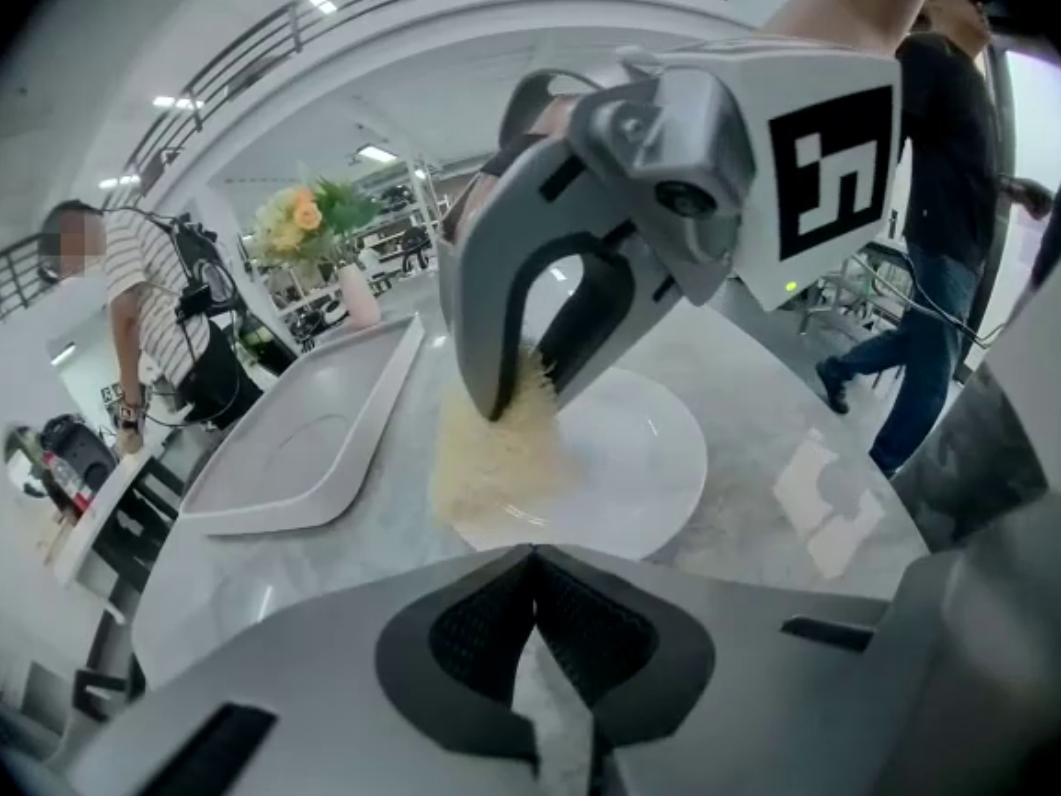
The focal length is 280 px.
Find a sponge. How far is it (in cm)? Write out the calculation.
Location: (513, 460)
Edge pixels: (437, 454), (555, 414)
Span in the image = √((555 − 437)² + (454 − 414)²) = 125 px
True span ≈ 6.2 cm
Distance from the camera = focal length × true span ÷ span in the image = 280 × 6.2 ÷ 125 = 13.9 cm
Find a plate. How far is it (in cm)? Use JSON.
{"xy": [635, 443], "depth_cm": 15.1}
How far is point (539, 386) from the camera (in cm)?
13.4
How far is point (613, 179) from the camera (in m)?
0.08
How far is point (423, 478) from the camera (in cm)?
17.1
